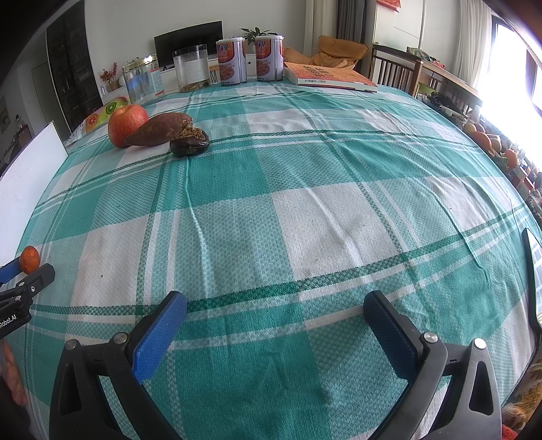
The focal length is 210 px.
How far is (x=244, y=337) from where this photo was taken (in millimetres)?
97

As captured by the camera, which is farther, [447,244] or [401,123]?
[401,123]

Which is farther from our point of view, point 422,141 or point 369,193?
point 422,141

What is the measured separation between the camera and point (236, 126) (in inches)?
9.23

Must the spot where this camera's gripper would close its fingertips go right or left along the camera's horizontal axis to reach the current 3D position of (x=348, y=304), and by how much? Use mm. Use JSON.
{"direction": "right", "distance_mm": 41}

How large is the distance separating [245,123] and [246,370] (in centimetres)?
25.9

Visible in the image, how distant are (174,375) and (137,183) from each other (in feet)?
0.578

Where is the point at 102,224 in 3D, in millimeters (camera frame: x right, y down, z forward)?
(-159, -8, 145)

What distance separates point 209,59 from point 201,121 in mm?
292

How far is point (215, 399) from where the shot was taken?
7.6 centimetres

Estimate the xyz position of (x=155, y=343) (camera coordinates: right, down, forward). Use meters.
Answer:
(-0.050, 0.047, 0.069)

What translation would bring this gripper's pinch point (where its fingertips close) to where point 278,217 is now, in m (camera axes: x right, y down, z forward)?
(0.002, -0.047, 0.016)

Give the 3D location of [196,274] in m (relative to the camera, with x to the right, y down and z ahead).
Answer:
(-0.047, 0.025, 0.119)

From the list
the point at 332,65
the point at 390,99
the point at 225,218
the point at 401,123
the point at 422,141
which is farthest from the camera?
the point at 332,65

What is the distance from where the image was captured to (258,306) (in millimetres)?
107

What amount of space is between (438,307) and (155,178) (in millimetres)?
260

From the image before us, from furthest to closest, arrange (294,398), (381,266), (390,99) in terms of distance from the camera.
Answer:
(390,99) > (381,266) > (294,398)

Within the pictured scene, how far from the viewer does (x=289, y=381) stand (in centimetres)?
8.4

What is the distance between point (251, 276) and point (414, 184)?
18.0 centimetres

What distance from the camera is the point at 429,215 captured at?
0.148 m

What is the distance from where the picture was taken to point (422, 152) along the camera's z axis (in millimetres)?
215

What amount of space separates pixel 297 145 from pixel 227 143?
0.247 ft

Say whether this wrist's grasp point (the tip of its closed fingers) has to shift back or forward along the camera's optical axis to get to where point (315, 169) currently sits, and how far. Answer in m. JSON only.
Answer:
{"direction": "forward", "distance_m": 0.051}

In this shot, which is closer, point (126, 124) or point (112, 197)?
point (112, 197)

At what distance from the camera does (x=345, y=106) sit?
287 millimetres

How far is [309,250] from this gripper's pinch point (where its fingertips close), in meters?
0.033

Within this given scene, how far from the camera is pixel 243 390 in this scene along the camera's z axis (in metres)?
0.080
